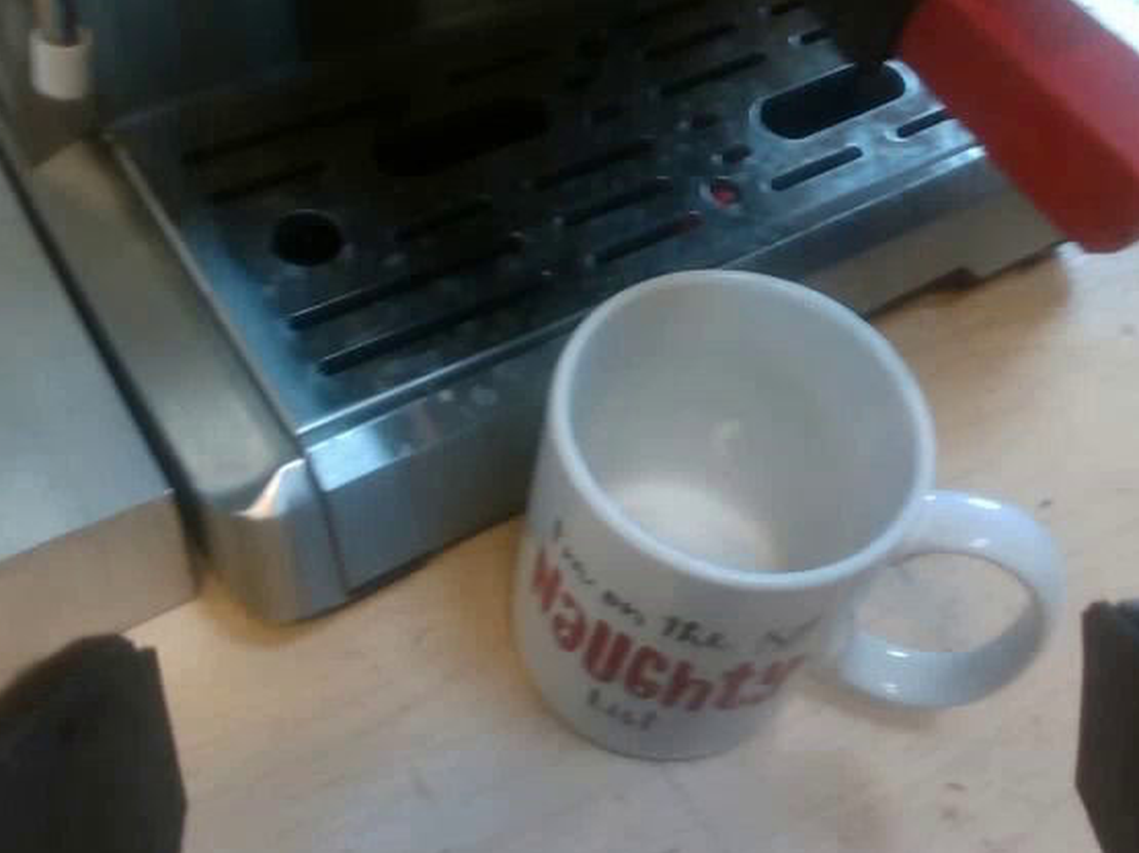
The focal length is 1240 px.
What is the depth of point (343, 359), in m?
0.298
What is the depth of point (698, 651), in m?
0.259
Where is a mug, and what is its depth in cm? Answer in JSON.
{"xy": [719, 513], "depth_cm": 33.9}
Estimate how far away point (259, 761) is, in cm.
29.4
